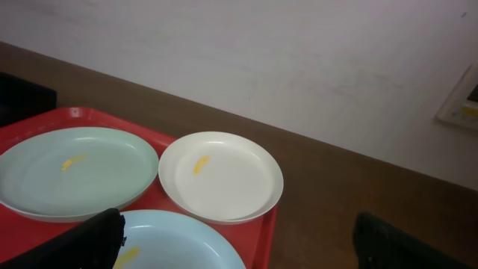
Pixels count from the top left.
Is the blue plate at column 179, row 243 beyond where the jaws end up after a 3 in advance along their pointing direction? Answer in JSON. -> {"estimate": true}
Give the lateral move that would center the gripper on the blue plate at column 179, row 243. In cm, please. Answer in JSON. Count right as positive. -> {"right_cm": -6.6}
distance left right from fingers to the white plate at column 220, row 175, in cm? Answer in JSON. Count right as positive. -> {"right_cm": -2.7}
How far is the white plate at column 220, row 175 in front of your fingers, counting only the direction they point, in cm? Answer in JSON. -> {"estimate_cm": 25.0}
